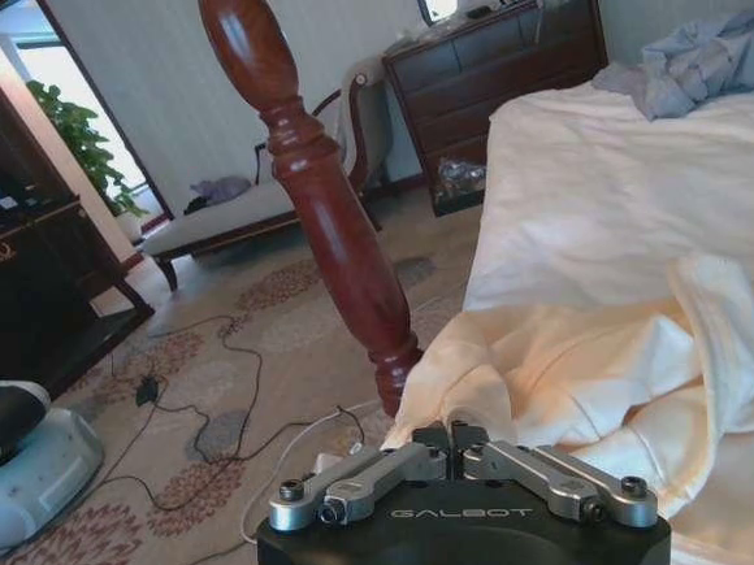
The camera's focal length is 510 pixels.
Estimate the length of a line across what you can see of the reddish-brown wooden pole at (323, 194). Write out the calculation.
True span ≈ 7.6 cm
Opposite edges: (295, 208), (349, 182)
Span in pixels = √((349 − 295)² + (208 − 182)²) = 60 px
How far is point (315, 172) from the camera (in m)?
0.617
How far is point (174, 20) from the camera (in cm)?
332.7
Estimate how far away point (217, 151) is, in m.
3.742
